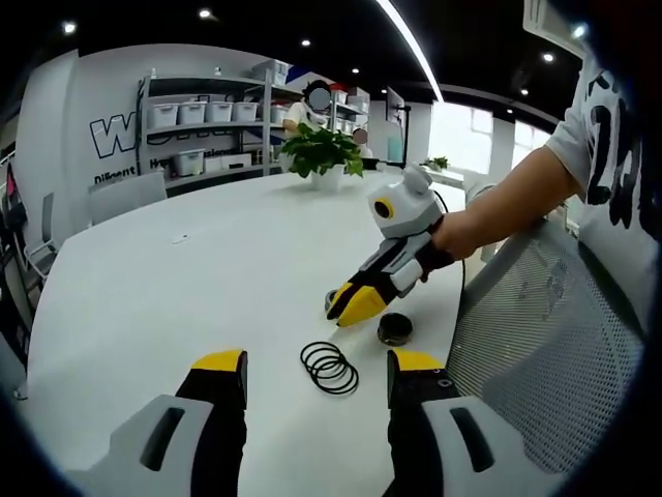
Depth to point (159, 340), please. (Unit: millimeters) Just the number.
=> 207
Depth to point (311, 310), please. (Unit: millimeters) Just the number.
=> 289
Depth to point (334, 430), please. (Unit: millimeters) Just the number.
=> 147
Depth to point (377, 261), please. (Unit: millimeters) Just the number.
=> 264
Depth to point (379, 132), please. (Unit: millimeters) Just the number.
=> 4773
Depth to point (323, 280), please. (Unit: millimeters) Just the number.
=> 353
